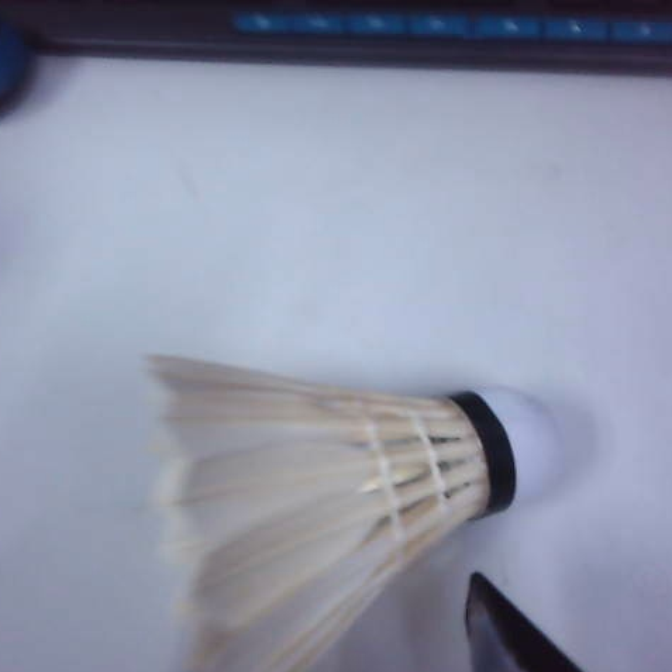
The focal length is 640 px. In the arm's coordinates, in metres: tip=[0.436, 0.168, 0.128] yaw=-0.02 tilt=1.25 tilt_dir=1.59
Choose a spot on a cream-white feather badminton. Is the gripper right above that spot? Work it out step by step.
Cream-white feather badminton: pixel (305, 489)
Spot straight below the gripper: (261, 664)
Gap right in the image ~ 0.009 m
Gap up in the image ~ 0.035 m
Image right, in the arm's axes = (cos(yaw), sin(yaw)) = (cos(-0.02), sin(-0.02)) = (1.000, -0.020)
Image up, in the arm's axes = (-sin(yaw), cos(yaw)) = (0.020, 1.000)
Move = gap right * image right + gap up * image up = 0.009 * (1.000, -0.020) + 0.035 * (0.020, 1.000) = (0.010, 0.035) m
Goal = tip + move = (0.436, 0.168) + (0.010, 0.035) = (0.446, 0.203) m
Length of the move = sqrt(0.010**2 + 0.035**2) = 0.036 m
Lined up (within 0.02 m)? 0.036 >= 0.02, so no
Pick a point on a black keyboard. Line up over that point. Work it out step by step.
Black keyboard: pixel (636, 35)
Spot straight below the gripper: (261, 664)
Gap right in the image ~ 0.122 m
Gap up in the image ~ 0.182 m
Image right, in the arm's axes = (cos(yaw), sin(yaw)) = (cos(-0.02), sin(-0.02)) = (1.000, -0.020)
Image up, in the arm's axes = (-sin(yaw), cos(yaw)) = (0.020, 1.000)
Move = gap right * image right + gap up * image up = 0.122 * (1.000, -0.020) + 0.182 * (0.020, 1.000) = (0.126, 0.180) m
Goal = tip + move = (0.436, 0.168) + (0.126, 0.180) = (0.562, 0.348) m
Length of the move = sqrt(0.126**2 + 0.180**2) = 0.220 m
Lined up before the move (within 0.02 m)? 0.220 >= 0.02, so no
